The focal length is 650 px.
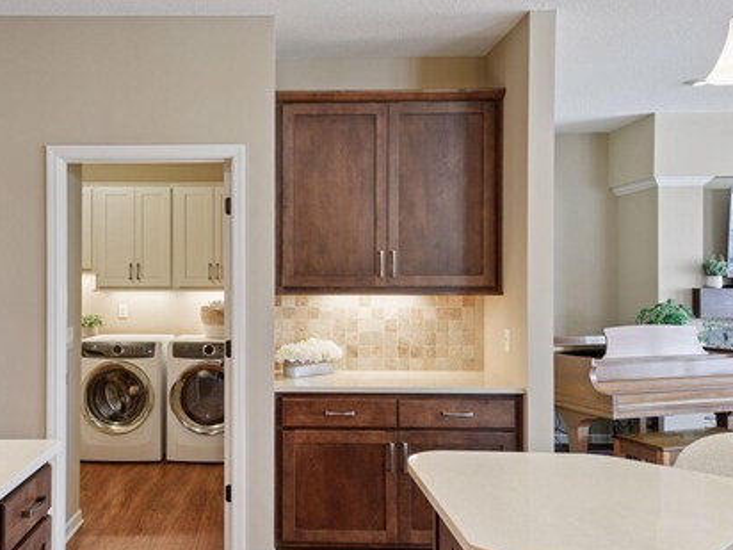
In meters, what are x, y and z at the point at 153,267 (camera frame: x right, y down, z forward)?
(-1.70, -0.06, 5.01)

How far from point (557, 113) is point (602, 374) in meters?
2.23

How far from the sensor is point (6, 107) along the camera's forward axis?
115 inches

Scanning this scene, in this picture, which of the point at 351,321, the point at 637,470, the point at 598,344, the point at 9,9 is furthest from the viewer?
the point at 598,344

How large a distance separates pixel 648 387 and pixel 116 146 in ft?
9.92

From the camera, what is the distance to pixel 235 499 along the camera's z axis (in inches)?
117

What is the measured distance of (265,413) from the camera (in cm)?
302

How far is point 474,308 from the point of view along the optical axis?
378 cm

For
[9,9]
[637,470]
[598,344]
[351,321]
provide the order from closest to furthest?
1. [637,470]
2. [9,9]
3. [351,321]
4. [598,344]

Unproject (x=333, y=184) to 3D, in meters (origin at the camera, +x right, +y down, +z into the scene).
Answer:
(-0.18, -0.47, 3.38)

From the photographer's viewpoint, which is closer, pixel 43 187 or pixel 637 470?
pixel 637 470

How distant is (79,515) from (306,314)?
65.6 inches

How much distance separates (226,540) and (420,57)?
2.78 meters

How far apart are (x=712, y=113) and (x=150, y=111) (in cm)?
410

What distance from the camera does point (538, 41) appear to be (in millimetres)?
3159

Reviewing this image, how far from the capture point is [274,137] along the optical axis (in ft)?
10.4

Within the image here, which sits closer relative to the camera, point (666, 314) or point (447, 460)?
point (447, 460)

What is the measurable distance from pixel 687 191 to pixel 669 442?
224cm

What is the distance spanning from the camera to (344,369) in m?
3.72

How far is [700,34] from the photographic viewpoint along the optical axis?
355cm

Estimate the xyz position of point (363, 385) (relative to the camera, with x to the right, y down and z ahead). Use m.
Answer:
(-0.02, 0.54, 3.16)

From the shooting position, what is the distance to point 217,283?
5.03 m

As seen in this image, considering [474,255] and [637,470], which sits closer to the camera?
[637,470]
